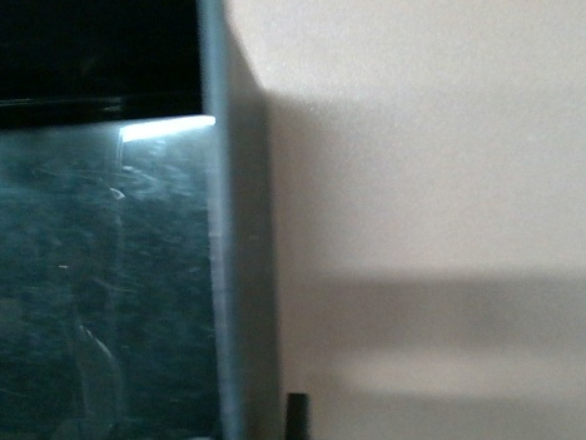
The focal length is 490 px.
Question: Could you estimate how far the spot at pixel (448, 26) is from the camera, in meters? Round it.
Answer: approx. 0.20 meters

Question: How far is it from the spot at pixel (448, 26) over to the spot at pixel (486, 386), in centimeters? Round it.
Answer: approx. 15 centimeters

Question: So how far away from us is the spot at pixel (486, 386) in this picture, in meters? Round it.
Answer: approx. 0.20 meters

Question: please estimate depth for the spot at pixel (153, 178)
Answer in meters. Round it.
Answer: approx. 0.21 meters

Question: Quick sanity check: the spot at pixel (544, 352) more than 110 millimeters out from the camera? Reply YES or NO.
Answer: YES

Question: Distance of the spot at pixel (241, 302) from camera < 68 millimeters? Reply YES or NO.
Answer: NO

